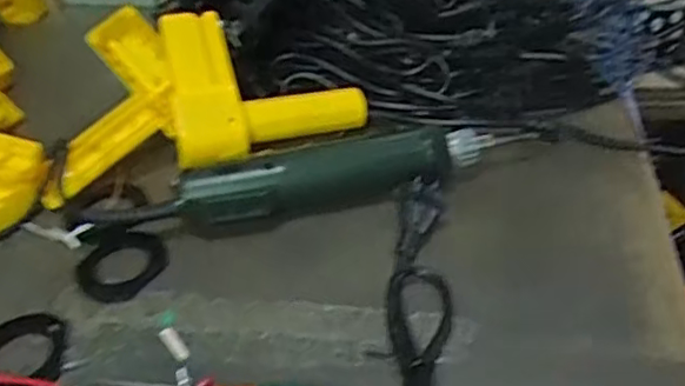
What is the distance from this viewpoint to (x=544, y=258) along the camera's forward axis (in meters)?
0.428

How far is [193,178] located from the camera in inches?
18.28

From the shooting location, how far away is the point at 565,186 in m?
0.489

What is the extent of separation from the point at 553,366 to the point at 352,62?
293 mm

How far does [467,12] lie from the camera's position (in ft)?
1.982

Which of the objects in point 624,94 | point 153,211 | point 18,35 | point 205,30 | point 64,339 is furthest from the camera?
point 18,35

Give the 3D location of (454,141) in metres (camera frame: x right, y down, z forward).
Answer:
(0.079, -0.036, 0.486)

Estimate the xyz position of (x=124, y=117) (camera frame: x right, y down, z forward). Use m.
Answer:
(-0.163, -0.057, 0.513)

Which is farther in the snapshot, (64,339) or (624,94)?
(624,94)

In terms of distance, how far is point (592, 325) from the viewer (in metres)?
0.394

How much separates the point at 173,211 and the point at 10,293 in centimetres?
11.4

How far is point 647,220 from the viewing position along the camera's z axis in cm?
46.3

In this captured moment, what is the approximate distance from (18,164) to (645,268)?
1.395ft

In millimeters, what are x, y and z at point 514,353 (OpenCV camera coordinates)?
(96, 89, 384)

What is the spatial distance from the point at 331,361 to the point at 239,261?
0.108 metres

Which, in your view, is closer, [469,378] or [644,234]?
[469,378]

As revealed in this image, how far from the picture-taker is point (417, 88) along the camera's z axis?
0.560 m

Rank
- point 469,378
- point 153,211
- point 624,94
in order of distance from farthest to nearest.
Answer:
point 624,94 → point 153,211 → point 469,378

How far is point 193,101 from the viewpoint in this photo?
48.6cm

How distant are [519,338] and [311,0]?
0.326 metres

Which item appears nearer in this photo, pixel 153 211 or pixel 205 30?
pixel 153 211

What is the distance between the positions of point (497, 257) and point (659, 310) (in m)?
0.097

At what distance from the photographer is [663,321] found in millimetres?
397
